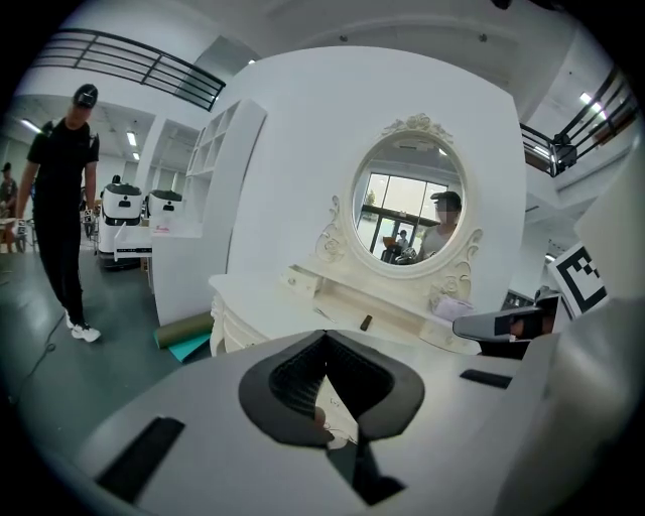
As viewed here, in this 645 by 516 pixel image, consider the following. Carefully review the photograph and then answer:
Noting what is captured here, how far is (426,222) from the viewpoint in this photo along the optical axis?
1.708 ft

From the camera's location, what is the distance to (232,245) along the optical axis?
3.759 ft

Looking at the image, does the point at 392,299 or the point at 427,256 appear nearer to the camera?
the point at 392,299

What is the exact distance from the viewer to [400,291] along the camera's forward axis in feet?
1.784

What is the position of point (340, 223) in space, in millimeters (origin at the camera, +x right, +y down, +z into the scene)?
(71, -148, 652)

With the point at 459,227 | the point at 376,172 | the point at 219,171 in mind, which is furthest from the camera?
the point at 219,171

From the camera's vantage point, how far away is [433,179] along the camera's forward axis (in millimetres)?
493

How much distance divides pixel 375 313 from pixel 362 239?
309 mm

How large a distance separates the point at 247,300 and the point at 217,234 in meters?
0.917

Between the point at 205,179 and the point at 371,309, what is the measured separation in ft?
5.429

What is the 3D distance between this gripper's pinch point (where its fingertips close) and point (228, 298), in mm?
407

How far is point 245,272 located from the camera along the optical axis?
105.8 cm

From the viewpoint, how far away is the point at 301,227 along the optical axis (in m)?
0.801

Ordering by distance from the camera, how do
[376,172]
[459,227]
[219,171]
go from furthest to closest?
[219,171], [376,172], [459,227]

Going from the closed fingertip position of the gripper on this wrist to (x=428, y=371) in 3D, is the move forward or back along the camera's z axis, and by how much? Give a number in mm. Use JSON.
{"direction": "forward", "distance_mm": 165}

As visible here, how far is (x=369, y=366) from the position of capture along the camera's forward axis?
6.1cm

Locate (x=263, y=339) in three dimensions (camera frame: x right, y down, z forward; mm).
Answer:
(-143, 195, 323)

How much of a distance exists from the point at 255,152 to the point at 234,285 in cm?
110.4

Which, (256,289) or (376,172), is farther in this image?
(376,172)

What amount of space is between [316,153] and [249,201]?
0.606 metres

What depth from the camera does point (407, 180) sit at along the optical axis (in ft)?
1.784

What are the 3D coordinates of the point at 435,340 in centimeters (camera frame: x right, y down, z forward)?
(35.0, 26.0, 37.8)

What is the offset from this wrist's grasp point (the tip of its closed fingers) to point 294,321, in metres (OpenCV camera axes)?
(-0.085, 0.118, 0.270)

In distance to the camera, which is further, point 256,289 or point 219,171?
point 219,171

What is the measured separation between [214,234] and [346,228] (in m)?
1.007

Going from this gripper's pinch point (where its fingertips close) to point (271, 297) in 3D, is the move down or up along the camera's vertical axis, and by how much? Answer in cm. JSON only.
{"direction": "down", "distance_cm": 7.7}

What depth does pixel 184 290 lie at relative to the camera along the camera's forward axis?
0.906m
